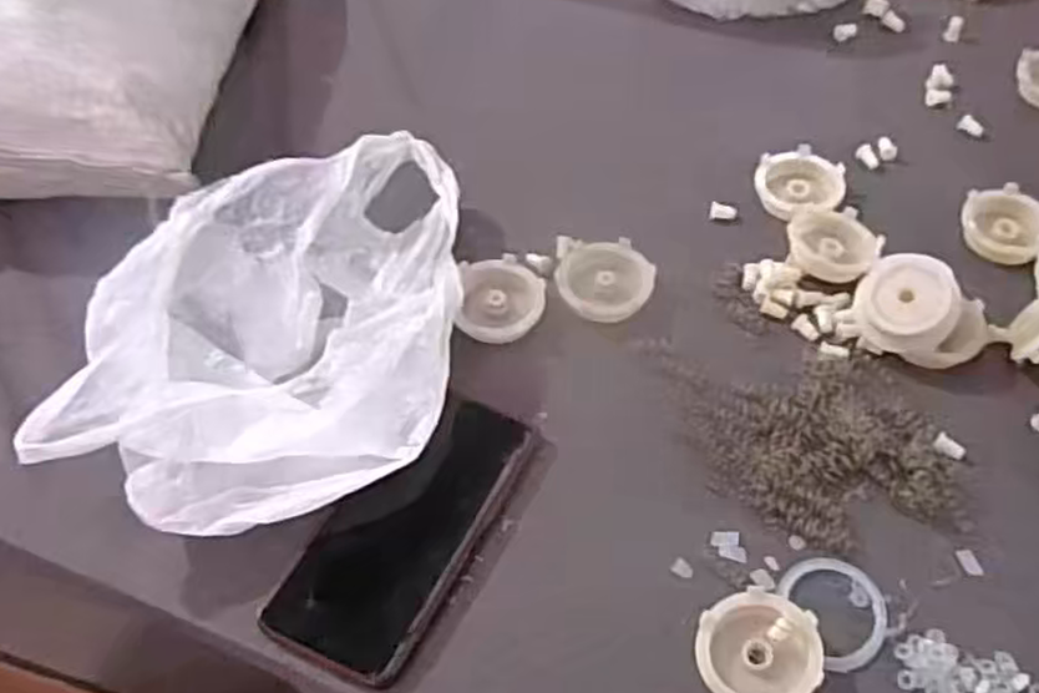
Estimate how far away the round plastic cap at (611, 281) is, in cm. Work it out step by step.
Edge pixels: (553, 280), (656, 280)
Physical size ≈ 6.6 cm
Apparent size = 656 − 553 = 103 px
Focal length ≈ 890 px
Distance from the camera = focal length × physical size / apparent size = 890 × 6.6 / 103 = 57.0 cm
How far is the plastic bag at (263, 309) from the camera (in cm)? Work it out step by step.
Edge pixels: (16, 431), (435, 431)
Physical size ≈ 24.0 cm
Apparent size = 435 − 16 = 419 px
Distance from the camera = focal length × physical size / apparent size = 890 × 24.0 / 419 = 51.0 cm
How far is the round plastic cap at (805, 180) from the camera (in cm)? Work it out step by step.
Edge pixels: (753, 185), (847, 185)
Physical size ≈ 6.4 cm
Apparent size = 847 − 753 = 94 px
Distance from the camera = focal length × physical size / apparent size = 890 × 6.4 / 94 = 60.6 cm
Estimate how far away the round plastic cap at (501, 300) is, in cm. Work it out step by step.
Edge pixels: (460, 302), (547, 301)
Physical size ≈ 5.4 cm
Apparent size = √((547 − 460)² + (302 − 301)²) = 87 px
Distance from the camera = focal length × physical size / apparent size = 890 × 5.4 / 87 = 55.2 cm
